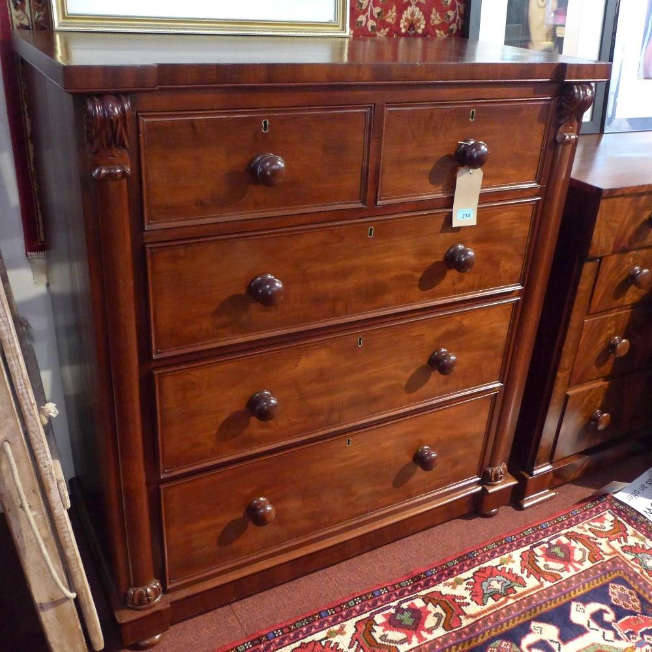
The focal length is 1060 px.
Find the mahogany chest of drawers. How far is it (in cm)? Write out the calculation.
Location: (288, 293)
Edge pixels: (142, 639), (393, 42)
Apparent span = √((393 - 142)² + (639 - 42)²) = 648 px
Actual span ≈ 131.4 cm
Depth = focal length × actual span / apparent span = 1060 × 131.4 / 648 = 214.9 cm
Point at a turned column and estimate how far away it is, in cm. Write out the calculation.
Location: (124, 330)
Edge pixels: (104, 95), (143, 607)
Apparent span = √((143 - 104)² + (607 - 95)²) = 513 px
Actual span ≈ 94.2 cm
Depth = focal length × actual span / apparent span = 1060 × 94.2 / 513 = 194.6 cm
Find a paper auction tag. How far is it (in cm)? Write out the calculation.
Location: (467, 197)
Edge pixels: (463, 225), (470, 168)
Apparent span = √((470 - 463)² + (225 - 168)²) = 57 px
Actual span ≈ 12.0 cm
Depth = focal length × actual span / apparent span = 1060 × 12.0 / 57 = 223.2 cm
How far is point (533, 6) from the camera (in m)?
2.783
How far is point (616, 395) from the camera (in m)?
2.792
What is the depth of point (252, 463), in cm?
224.0
